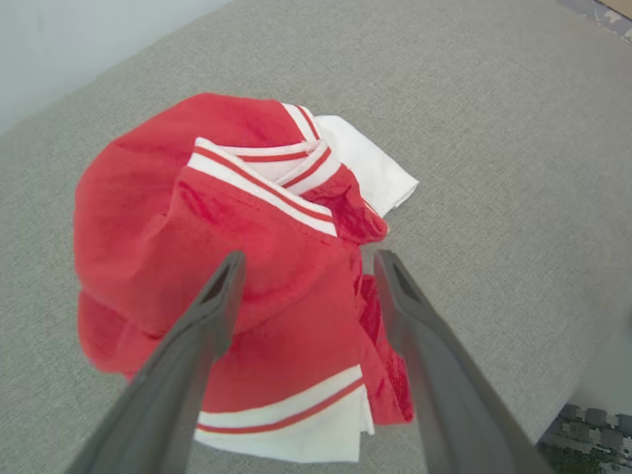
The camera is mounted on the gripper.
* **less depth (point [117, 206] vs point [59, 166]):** Point [117, 206]
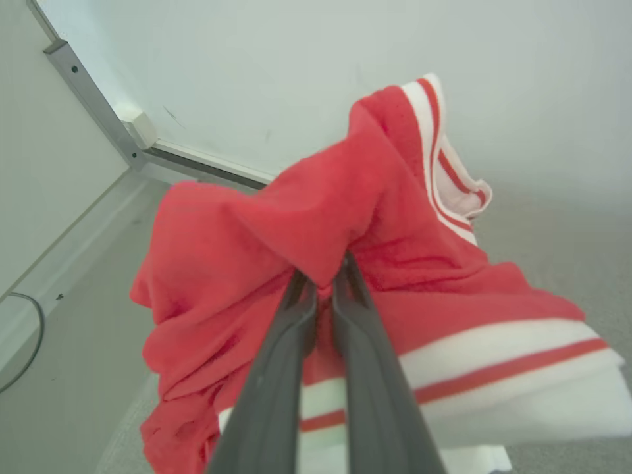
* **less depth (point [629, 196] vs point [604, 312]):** Point [604, 312]
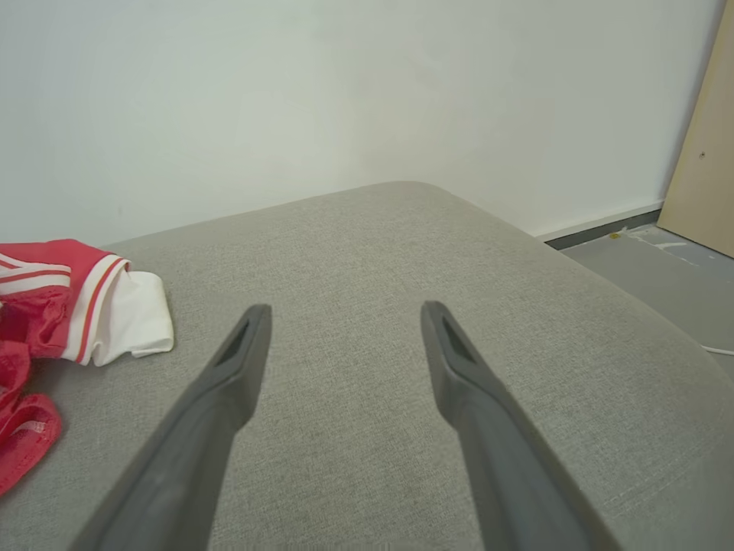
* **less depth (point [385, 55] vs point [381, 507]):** Point [381, 507]
